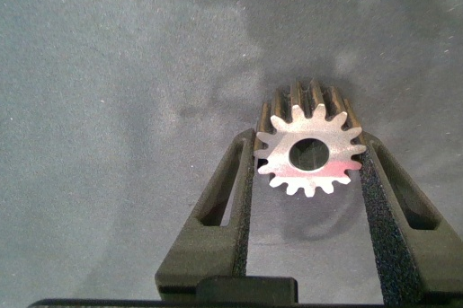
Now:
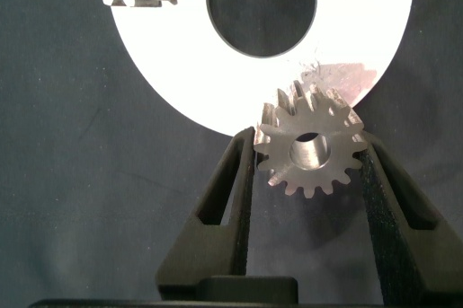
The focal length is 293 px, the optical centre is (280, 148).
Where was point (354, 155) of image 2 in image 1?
on the gripper
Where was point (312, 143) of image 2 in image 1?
moved
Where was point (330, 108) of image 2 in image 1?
moved
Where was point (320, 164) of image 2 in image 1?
moved
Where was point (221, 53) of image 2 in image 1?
out of view
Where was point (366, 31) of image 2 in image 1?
out of view
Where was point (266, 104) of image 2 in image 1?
moved
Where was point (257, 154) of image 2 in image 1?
on the gripper
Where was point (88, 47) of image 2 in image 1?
out of view
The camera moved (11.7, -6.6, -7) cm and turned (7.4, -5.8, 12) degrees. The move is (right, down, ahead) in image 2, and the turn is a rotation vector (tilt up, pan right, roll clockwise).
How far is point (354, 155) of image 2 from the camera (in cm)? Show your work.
In image 1: it moves with the camera, so can't triangulate
Depth ~ 11.4 cm
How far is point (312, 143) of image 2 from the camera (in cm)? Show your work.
In image 1: it moved, so can't triangulate
Depth ~ 12.6 cm
